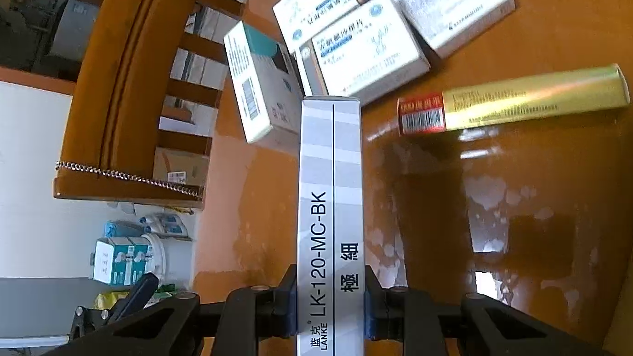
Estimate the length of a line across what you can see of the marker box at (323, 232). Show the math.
True size ~ 2.4 cm
Opposite edges: (297, 232), (363, 232)
Apparent size = 363 - 297 = 66 px
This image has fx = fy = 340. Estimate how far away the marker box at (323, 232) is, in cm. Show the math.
Distance = focal length * true size / apparent size = 340 * 2.4 / 66 = 12.4 cm
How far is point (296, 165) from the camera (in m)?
0.286
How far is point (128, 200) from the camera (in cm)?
45.2
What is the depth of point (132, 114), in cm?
44.5
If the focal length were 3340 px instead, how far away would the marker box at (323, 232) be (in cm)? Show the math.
Distance = focal length * true size / apparent size = 3340 * 2.4 / 66 = 121.5 cm
